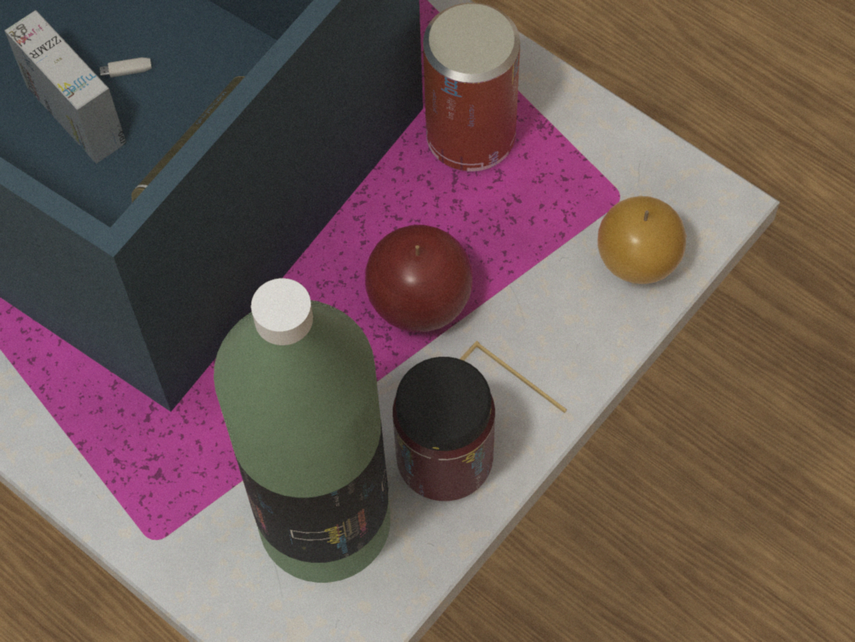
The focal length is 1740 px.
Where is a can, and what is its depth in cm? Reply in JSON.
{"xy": [471, 85], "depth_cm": 117.0}
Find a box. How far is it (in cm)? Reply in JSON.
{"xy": [66, 86], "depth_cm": 122.2}
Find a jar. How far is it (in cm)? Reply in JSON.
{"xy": [444, 429], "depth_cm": 107.5}
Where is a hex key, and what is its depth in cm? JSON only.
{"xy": [513, 372], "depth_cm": 119.8}
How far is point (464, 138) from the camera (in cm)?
123.0
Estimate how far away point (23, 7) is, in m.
1.344
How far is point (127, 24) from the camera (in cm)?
133.5
